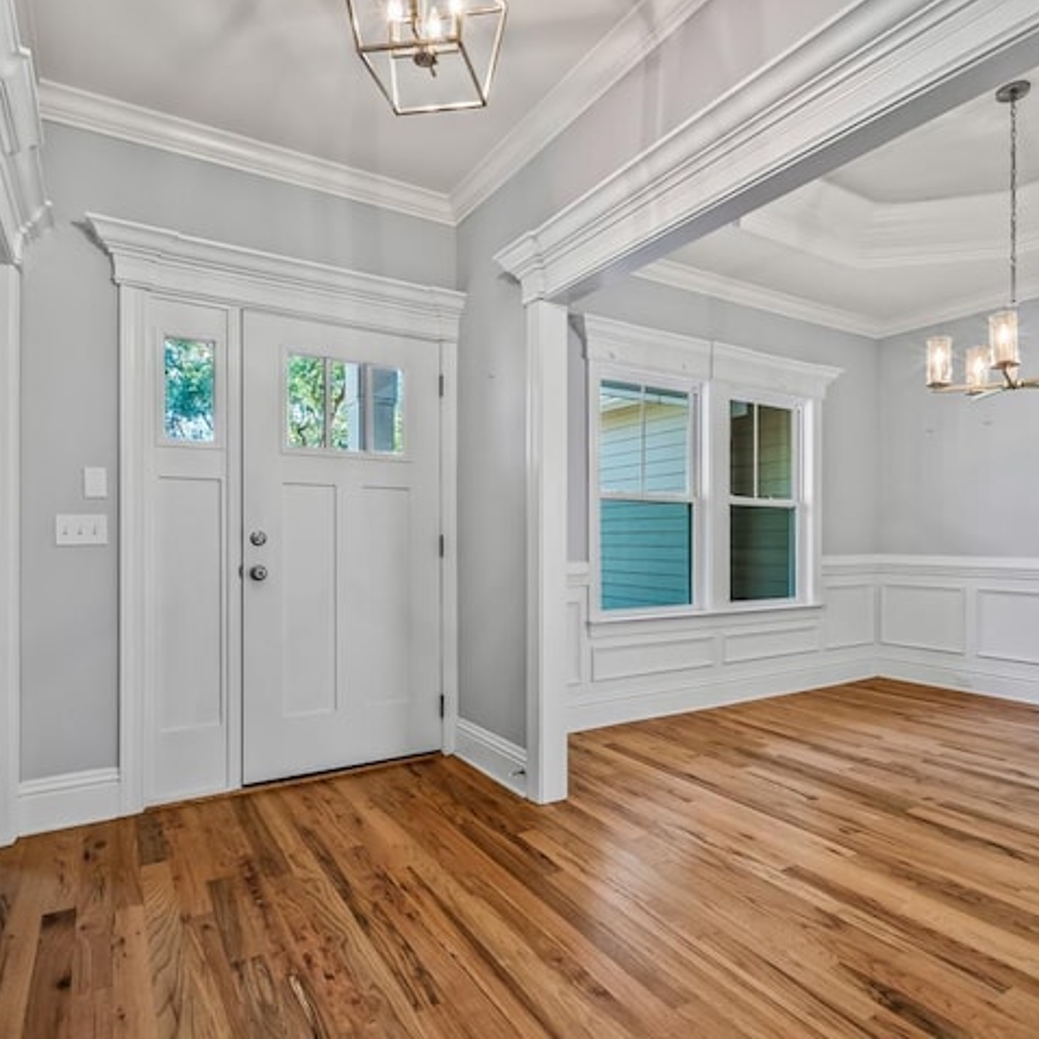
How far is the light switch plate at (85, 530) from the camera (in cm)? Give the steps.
Edges: (55, 529), (108, 529)
True size ≈ 20.3 cm
Size in the image = 108 − 55 = 53 px
Focal length ≈ 700 px
Distance = focal length × true size / size in the image = 700 × 20.3 / 53 = 268.1 cm
